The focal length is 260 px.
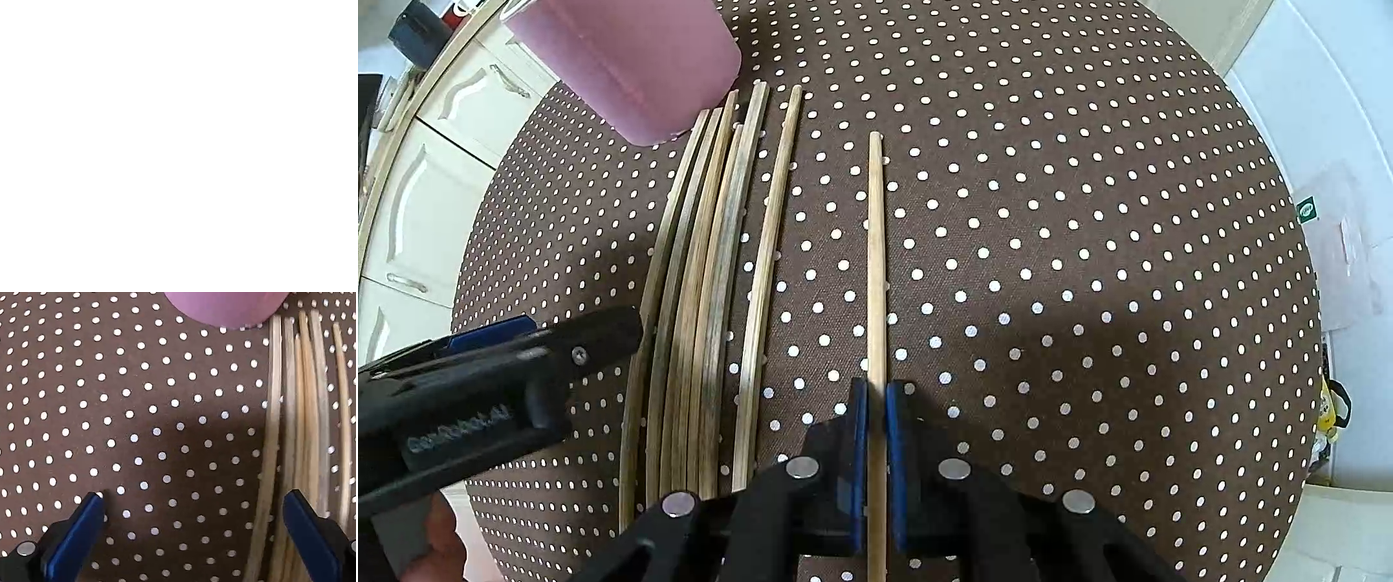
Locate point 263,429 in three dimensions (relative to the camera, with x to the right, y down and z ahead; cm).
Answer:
(4.5, -0.4, 13.5)

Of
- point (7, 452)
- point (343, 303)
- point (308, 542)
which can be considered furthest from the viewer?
point (343, 303)

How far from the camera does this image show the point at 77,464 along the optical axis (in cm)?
12.7

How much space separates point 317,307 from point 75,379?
6.35 inches

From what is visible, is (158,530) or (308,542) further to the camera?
(158,530)

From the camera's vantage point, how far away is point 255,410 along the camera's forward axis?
13.6cm

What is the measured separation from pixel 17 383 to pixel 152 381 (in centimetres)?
8.0

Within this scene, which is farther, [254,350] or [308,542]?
[254,350]

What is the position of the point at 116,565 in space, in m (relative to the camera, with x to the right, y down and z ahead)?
(-0.032, 0.066, 0.123)

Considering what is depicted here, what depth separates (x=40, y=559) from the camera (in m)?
0.073

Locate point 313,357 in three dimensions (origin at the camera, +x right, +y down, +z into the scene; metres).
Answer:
(0.083, -0.048, 0.142)

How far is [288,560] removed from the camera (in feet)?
0.402

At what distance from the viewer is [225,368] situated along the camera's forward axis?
0.137 meters

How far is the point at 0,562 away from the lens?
0.069m

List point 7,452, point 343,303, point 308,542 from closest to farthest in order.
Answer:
1. point 308,542
2. point 7,452
3. point 343,303

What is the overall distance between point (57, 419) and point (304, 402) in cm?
13.5

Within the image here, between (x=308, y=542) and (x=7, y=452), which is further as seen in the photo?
(x=7, y=452)

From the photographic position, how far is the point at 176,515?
0.419ft

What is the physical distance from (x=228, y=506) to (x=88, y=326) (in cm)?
12.4

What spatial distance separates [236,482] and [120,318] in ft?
0.359

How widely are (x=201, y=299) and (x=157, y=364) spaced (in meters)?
0.041

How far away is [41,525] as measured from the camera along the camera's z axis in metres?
0.122

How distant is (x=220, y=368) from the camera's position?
13.7 centimetres
